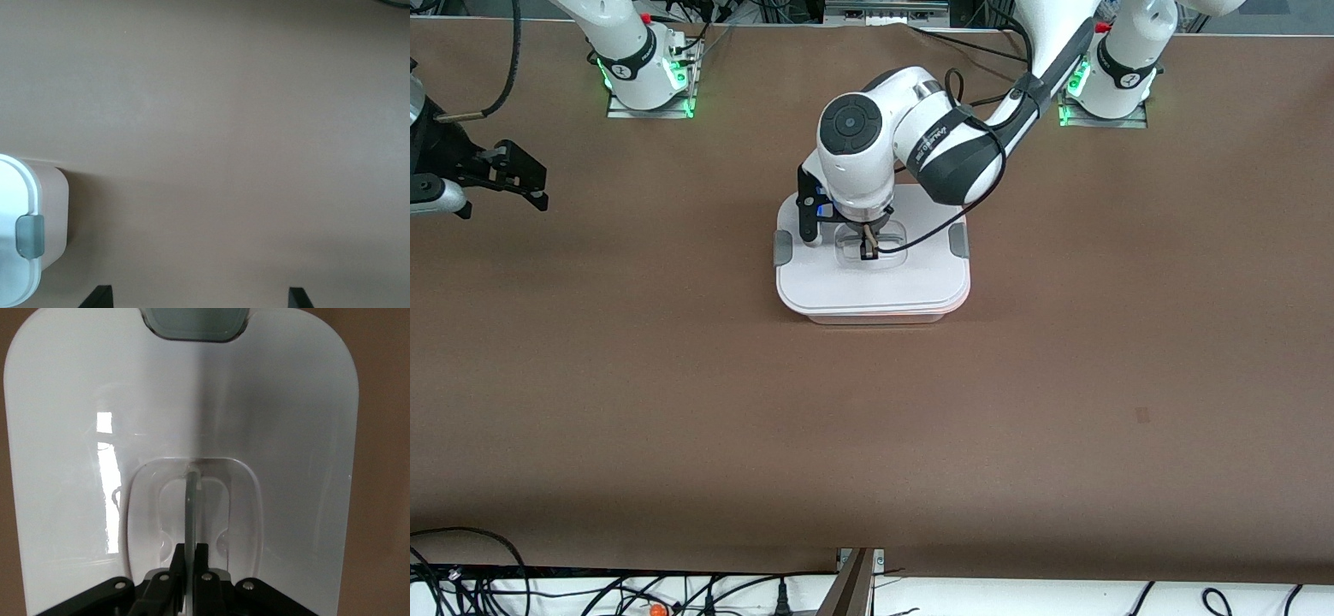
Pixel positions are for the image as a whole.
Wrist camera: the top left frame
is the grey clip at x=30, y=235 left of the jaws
yes
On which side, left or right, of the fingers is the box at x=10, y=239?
Left, no doubt.
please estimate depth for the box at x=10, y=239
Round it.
Close to 0.45m.
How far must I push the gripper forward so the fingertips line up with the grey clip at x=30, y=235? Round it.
Around 0.28m forward.
